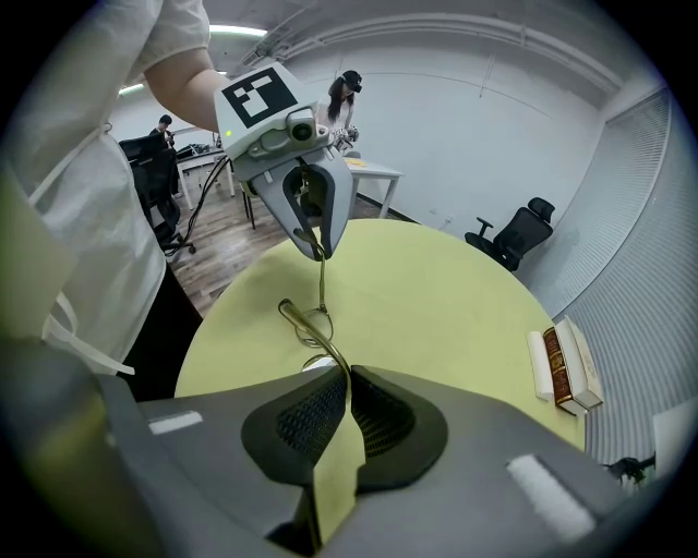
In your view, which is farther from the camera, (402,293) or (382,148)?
(382,148)

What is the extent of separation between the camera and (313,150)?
0.133 m

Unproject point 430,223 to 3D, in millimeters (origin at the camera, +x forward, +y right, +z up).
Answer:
(2238, 1214, 868)

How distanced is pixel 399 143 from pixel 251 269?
2.770 meters

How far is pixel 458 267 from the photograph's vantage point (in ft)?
1.400

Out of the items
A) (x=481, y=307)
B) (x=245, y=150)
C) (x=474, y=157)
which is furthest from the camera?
(x=474, y=157)

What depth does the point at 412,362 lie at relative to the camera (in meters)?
0.214

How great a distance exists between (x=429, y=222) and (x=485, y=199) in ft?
2.796

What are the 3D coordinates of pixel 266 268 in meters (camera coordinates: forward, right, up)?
(0.287, -0.153, 0.025)

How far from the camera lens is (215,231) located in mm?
1497

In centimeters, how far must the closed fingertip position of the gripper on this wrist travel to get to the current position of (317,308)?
14.8

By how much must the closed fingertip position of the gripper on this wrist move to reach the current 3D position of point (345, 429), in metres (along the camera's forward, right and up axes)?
(0.038, 0.003, -0.109)

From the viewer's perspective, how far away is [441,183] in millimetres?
1860

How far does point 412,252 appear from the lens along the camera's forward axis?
42.5 centimetres

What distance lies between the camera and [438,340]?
0.247m

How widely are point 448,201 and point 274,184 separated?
8.160 feet

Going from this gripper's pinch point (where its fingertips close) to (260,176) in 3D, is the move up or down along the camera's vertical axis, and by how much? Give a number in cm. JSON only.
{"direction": "up", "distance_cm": 15.4}

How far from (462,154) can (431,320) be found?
7.892 ft

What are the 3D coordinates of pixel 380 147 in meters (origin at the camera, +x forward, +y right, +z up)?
(2.159, 0.492, 2.133)

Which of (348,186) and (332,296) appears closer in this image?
(348,186)

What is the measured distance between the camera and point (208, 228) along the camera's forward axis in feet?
4.985

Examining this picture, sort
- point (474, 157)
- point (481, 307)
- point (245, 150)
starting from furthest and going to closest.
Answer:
1. point (474, 157)
2. point (481, 307)
3. point (245, 150)

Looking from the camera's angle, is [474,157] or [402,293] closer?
[402,293]

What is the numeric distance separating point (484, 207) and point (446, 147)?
0.910 metres

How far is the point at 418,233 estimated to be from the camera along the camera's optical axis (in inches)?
20.38

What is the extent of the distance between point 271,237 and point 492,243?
2.515 meters

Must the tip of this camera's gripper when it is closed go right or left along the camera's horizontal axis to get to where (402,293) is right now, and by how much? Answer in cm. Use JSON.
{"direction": "right", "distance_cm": 11.1}
